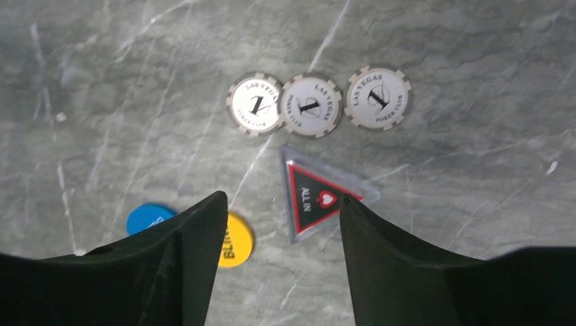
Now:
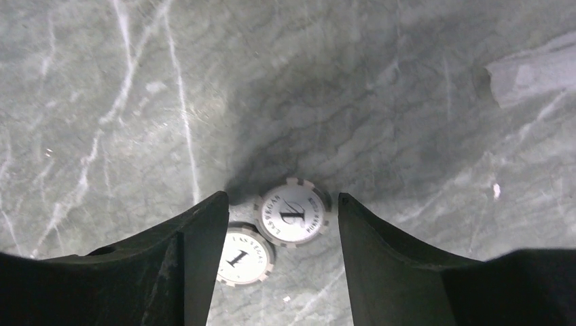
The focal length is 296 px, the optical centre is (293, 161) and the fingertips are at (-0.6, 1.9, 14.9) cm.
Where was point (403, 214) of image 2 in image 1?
[472, 148]
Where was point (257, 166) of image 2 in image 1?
[392, 43]
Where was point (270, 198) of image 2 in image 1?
[374, 74]
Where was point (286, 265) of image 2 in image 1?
[354, 142]
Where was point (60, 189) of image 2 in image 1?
out of view
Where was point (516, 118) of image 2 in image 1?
out of view
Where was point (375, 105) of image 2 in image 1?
[515, 43]
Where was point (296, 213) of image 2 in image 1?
[382, 101]
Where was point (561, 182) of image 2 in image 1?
out of view
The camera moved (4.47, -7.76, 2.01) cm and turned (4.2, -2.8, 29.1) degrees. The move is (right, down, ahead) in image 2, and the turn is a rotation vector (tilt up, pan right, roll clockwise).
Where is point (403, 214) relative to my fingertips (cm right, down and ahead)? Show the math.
Same point in image 1: (472, 148)
Lens distortion: small
Without the rotation = (472, 148) rotated by (-4.2, 2.8, -29.1) degrees = (465, 78)
Shift in y = 78 - 214 = -136 px
Pixels from centre = 78 - 161 = -83 px
Depth = (focal length · move down - pixels from centre · move ahead) / shift = (296 · (-7.76) - (-83) · 2.01) / (-136) = (-2296.96 - (-166.83)) / (-136) = -2130.13 / (-136) = 15.7 cm
Right of the camera = (x - centre x) · depth / focal length = (403 - 293) · 15.7 / 296 = 5.8 cm
Down from the camera = (y - centre y) · depth / focal length = (214 - 161) · 15.7 / 296 = 2.8 cm
Offset = (right, down, depth) - fingertips = (5.8, 2.8, 15.7) - (-0.6, 1.9, 14.9) = (6.4, 0.9, 0.8) cm
If I closed now, would that point be between the fingertips? no
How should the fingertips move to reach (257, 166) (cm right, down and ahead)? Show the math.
Same point in image 1: (392, 43)
Lens distortion: small
Without the rotation = (392, 43) rotated by (-4.2, 2.8, -29.1) degrees = (341, 30)
Shift in y = 30 - 166 = -136 px
Pixels from centre = 30 - 161 = -131 px
Depth = (focal length · move down - pixels from centre · move ahead) / shift = (296 · (-7.76) - (-131) · 2.01) / (-136) = (-2296.96 - (-263.31)) / (-136) = -2033.65 / (-136) = 15.0 cm
Right of the camera = (x - centre x) · depth / focal length = (257 - 293) · 15.0 / 296 = -1.8 cm
Down from the camera = (y - centre y) · depth / focal length = (166 - 161) · 15.0 / 296 = 0.3 cm
Offset = (right, down, depth) - fingertips = (-1.8, 0.3, 15.0) - (-0.6, 1.9, 14.9) = (-1.2, -1.6, 0.1) cm
If I closed now, would that point be between the fingertips? maybe
